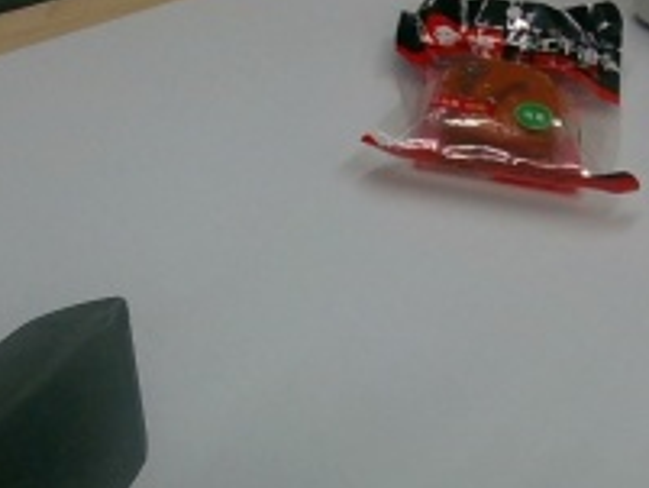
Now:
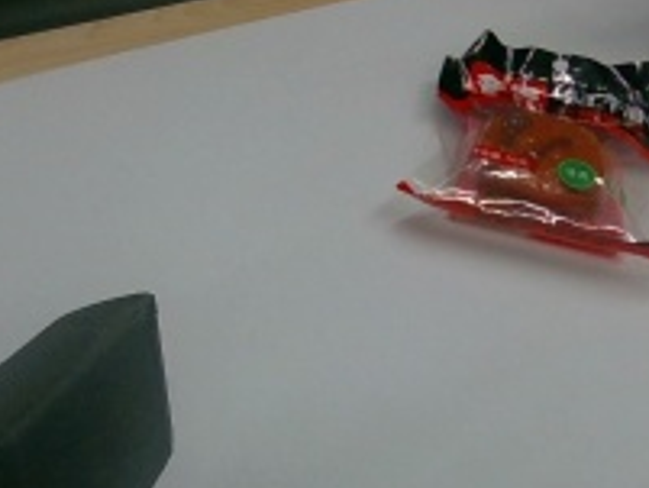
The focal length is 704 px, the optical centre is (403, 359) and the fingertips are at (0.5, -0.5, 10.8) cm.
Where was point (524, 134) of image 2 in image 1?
[482, 81]
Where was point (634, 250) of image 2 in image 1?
[592, 184]
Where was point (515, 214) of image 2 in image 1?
[476, 159]
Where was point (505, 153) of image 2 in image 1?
[464, 101]
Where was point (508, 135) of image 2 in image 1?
[466, 83]
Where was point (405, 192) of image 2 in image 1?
[370, 144]
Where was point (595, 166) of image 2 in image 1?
[552, 107]
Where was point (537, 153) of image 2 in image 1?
[495, 98]
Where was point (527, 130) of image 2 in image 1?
[485, 78]
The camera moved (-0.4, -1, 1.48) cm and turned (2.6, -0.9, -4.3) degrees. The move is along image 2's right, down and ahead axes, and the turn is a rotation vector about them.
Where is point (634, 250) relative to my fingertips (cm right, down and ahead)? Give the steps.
Same point in image 1: (592, 184)
Lens distortion: small
Corrected for the turn = (592, 184) rotated by (-2.6, 0.9, 4.3) degrees = (613, 232)
Shift in x = 613 - 634 = -21 px
Pixels from centre = 613 - 403 = 210 px
Depth = (focal length × move right - pixels from centre × move ahead) / shift = (704 × (-0.4) - 210 × 1.48) / (-21) = (-281.6 - 310.8) / (-21) = -592.4 / (-21) = 28.2 cm
Right of the camera = (x - centre x) × depth / focal length = (634 - 403) × 28.2 / 704 = 9.3 cm
Down from the camera = (y - centre y) × depth / focal length = (250 - 359) × 28.2 / 704 = -4.4 cm
Offset = (right, down, depth) - fingertips = (9.3, -4.4, 28.2) - (0.5, -0.5, 10.8) = (8.8, -3.9, 17.4) cm
Would closing now pinch that exact spot? no
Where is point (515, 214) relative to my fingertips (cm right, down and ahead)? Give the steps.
Same point in image 1: (476, 159)
Lens distortion: small
Corrected for the turn = (476, 159) rotated by (-2.6, 0.9, 4.3) degrees = (500, 199)
Shift in x = 500 - 515 = -15 px
Pixels from centre = 500 - 403 = 97 px
Depth = (focal length × move right - pixels from centre × move ahead) / shift = (704 × (-0.4) - 97 × 1.48) / (-15) = (-281.6 - 143.56) / (-15) = -425.16 / (-15) = 28.3 cm
Right of the camera = (x - centre x) × depth / focal length = (515 - 403) × 28.3 / 704 = 4.5 cm
Down from the camera = (y - centre y) × depth / focal length = (214 - 359) × 28.3 / 704 = -5.8 cm
Offset = (right, down, depth) - fingertips = (4.5, -5.8, 28.3) - (0.5, -0.5, 10.8) = (4.0, -5.3, 17.5) cm
Would closing now pinch that exact spot? no
